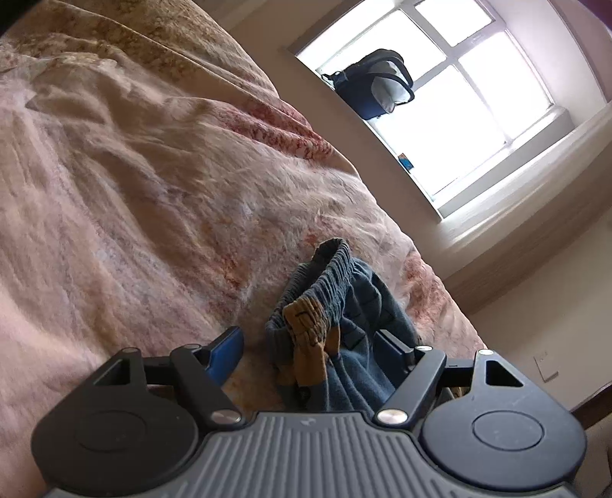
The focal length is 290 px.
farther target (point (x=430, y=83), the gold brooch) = No gold brooch in this image
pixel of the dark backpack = (x=375, y=84)
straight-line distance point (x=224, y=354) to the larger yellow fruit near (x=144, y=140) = No larger yellow fruit in view
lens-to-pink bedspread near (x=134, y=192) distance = 12.3 cm
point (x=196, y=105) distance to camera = 17.3 cm
